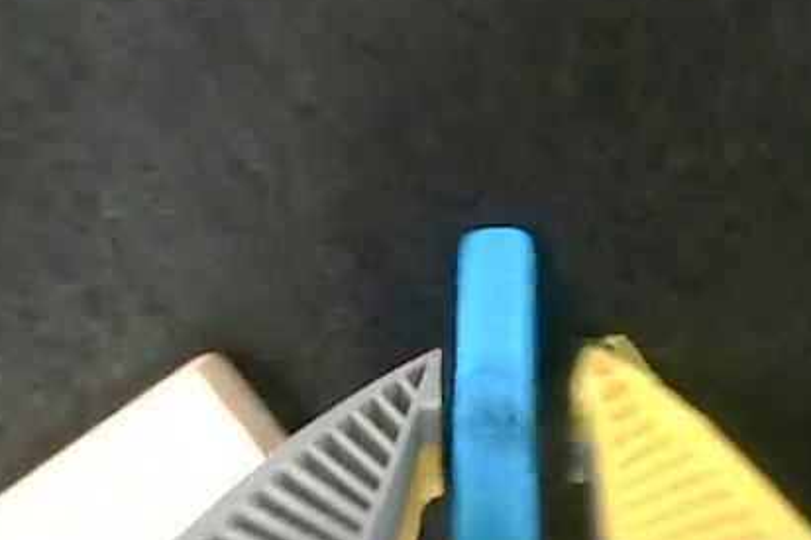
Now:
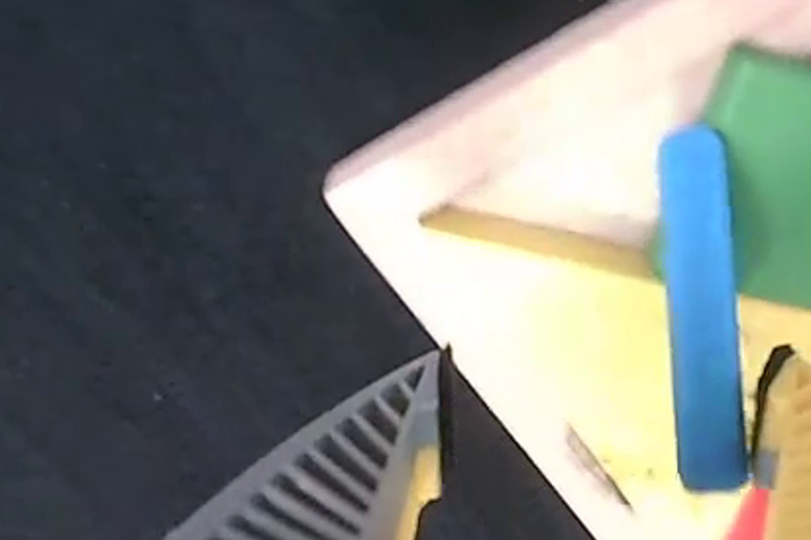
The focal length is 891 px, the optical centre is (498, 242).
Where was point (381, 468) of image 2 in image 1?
on the gripper
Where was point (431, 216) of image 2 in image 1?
out of view
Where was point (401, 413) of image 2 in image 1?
on the gripper
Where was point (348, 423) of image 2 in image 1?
on the gripper
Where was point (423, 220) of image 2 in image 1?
out of view
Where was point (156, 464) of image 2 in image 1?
out of view
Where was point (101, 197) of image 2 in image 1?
out of view
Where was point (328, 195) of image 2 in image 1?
out of view
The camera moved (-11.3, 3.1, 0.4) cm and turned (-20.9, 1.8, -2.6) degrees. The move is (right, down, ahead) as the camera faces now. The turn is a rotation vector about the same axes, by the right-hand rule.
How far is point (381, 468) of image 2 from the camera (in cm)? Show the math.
Same point in image 1: it moves with the camera, so can't triangulate
Estimated depth ≈ 10.3 cm
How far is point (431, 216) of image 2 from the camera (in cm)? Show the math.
Same point in image 1: out of view, so can't triangulate
Estimated depth ≈ 13.5 cm
